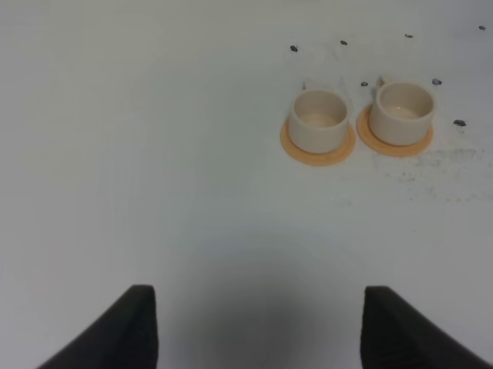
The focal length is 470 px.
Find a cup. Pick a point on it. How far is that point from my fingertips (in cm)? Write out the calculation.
Where the fingertips would meet: pixel (263, 301), depth ≈ 12.4 cm
Cup: pixel (319, 114), depth ≈ 46.1 cm
Forward = object depth − fingertip depth = 46.1 − 12.4 = 33.7 cm
Right of the fingertips ≈ 6.4 cm
Down from the fingertips ≈ -10.2 cm
Total distance = √(forward² + right² + down²) = √(33.7² + 6.4² + (-10.2)²) = 35.8 cm
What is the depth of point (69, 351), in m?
0.087
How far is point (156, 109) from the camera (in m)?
0.484
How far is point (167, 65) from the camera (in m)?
0.525
